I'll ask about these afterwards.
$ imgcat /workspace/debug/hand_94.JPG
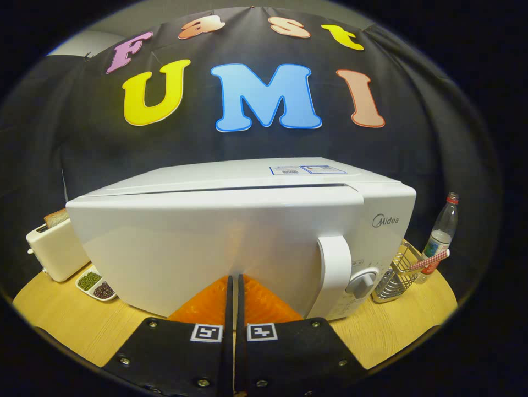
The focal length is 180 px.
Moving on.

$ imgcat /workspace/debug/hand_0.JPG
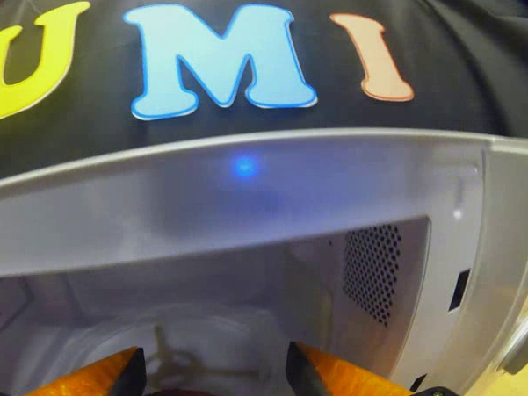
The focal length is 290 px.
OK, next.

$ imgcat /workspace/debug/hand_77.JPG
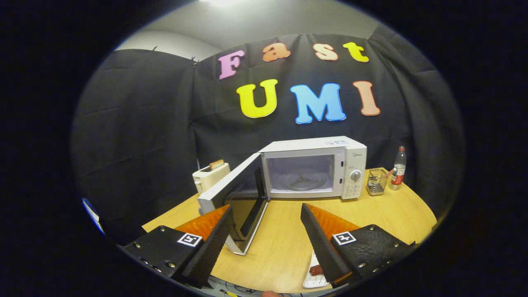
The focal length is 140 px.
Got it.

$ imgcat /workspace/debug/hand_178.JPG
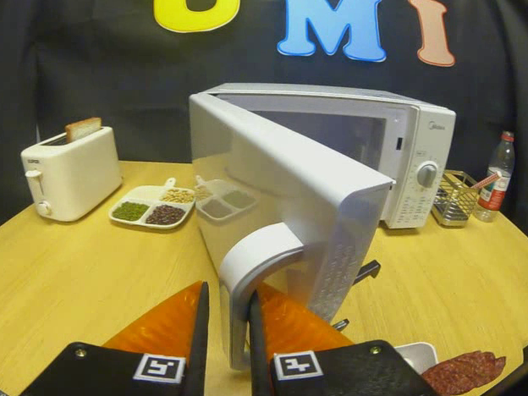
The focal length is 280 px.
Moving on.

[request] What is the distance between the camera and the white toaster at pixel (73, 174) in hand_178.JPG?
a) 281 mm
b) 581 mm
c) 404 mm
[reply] c
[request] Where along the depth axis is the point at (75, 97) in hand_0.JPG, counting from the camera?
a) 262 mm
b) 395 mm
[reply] b
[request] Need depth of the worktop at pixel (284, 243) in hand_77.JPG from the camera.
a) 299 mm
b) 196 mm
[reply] a
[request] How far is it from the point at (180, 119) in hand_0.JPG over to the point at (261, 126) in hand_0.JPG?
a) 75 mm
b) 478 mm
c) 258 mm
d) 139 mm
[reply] d
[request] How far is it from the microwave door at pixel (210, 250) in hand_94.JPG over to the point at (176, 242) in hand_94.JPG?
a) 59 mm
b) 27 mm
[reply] b
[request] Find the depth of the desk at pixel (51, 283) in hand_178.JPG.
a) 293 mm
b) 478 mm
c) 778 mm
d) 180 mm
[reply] a
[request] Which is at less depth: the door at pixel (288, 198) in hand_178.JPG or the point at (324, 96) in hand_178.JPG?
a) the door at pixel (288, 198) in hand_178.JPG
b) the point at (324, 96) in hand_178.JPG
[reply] a
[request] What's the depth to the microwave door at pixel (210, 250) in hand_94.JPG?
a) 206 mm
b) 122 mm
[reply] b
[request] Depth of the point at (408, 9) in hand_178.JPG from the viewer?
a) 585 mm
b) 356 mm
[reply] a
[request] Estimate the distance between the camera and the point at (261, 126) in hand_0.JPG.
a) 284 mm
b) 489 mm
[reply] b
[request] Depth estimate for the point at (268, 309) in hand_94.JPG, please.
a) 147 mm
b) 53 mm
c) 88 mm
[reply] c
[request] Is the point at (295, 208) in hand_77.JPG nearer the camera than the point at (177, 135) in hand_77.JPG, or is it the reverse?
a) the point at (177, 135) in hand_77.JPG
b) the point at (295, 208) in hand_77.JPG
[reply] b
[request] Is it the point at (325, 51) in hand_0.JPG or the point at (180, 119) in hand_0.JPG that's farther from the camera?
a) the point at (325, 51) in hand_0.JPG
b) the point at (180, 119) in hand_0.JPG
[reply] a
